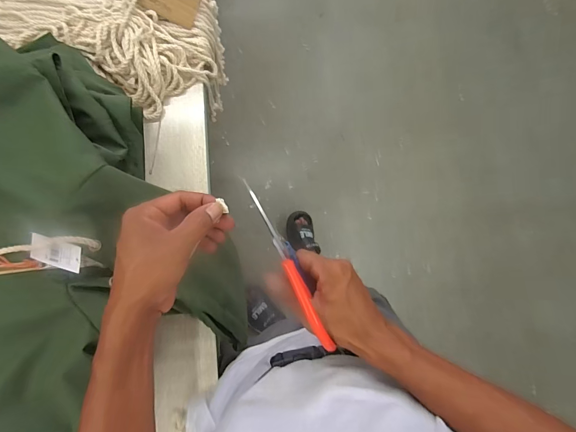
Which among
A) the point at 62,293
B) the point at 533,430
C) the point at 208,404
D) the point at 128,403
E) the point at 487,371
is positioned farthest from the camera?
the point at 487,371

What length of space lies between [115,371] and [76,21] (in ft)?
1.87

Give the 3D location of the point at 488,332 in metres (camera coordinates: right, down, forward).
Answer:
(0.774, 0.450, 1.408)

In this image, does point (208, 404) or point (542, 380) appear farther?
point (542, 380)

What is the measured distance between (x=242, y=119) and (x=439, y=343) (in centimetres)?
115.6

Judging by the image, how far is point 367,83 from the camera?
1444mm

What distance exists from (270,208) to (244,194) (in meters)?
0.12

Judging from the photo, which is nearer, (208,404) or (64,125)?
(64,125)

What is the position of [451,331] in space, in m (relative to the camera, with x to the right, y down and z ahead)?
(0.617, 0.440, 1.372)

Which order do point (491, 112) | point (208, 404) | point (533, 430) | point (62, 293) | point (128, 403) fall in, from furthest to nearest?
point (491, 112) → point (208, 404) → point (62, 293) → point (533, 430) → point (128, 403)

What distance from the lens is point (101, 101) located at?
432 millimetres

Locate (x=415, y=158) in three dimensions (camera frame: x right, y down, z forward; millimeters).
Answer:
(520, -241, 1425)

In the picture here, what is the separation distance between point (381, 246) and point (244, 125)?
0.73 meters

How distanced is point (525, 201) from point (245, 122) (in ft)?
4.10

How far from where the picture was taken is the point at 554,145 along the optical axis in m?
1.60

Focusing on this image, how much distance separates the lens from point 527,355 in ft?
4.61

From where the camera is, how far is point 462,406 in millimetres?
314

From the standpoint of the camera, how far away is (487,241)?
4.753 feet

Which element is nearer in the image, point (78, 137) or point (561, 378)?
point (78, 137)

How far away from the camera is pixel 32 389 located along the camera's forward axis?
1.202 feet

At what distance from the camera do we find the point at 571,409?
1.38 metres

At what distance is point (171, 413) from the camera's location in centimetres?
49.8

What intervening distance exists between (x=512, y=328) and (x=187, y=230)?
154.8 centimetres
